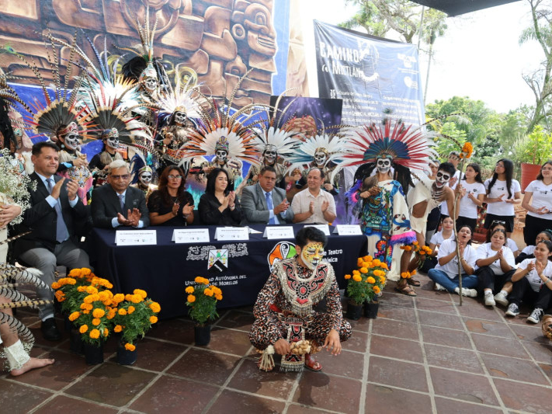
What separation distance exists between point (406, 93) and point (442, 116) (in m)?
5.74

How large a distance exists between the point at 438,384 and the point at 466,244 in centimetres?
305

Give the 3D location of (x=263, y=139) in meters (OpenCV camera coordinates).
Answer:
(-0.17, -0.94, 5.42)

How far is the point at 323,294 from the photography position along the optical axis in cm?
310

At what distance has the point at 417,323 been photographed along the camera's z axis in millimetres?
4301

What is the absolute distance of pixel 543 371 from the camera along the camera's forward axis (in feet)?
11.3

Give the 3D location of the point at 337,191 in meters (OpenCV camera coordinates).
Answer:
(0.94, -0.24, 5.96)

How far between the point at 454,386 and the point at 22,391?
3.16m

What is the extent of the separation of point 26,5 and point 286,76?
17.8 feet

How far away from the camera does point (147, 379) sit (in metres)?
2.90

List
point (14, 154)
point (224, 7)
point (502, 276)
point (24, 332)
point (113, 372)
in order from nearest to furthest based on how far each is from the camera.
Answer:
1. point (24, 332)
2. point (113, 372)
3. point (14, 154)
4. point (502, 276)
5. point (224, 7)

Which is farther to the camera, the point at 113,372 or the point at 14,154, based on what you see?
the point at 14,154

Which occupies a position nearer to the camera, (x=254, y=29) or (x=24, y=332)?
(x=24, y=332)

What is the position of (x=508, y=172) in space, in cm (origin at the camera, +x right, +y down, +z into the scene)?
(376, -56, 632)

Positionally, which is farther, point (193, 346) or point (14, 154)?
point (14, 154)

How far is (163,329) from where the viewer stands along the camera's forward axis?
12.2ft

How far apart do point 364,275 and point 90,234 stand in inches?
113

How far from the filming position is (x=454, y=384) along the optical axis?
3133 millimetres

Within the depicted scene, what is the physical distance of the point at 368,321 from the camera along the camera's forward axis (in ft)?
14.0

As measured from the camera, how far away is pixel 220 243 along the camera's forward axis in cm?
380

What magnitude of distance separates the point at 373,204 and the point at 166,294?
2768mm

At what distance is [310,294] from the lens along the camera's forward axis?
3069 mm

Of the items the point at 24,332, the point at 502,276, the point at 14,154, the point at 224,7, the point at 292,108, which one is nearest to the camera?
the point at 24,332
